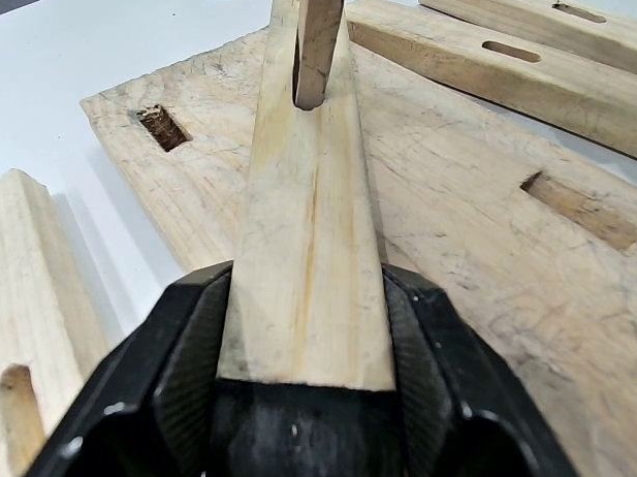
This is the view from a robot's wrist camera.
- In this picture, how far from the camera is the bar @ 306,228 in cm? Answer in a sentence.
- Along the camera's viewing axis, the bar @ 306,228 is 9.9 cm out.
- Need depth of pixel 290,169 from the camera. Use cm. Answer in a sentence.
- Measured from the camera, pixel 290,169 is 11.4 cm away.
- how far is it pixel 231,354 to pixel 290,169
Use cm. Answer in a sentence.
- The actual distance between pixel 231,354 and pixel 290,169 is close to 6.6 cm.
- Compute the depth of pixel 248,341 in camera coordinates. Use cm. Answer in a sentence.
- The range from the camera to pixel 248,341 is 7.7 cm.
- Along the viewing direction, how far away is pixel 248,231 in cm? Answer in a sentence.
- The depth of pixel 248,231 is 9.9 cm.
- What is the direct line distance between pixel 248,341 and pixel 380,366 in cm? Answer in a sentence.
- The distance of pixel 248,341 from pixel 380,366 is about 3.3 cm.
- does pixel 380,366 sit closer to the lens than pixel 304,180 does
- yes
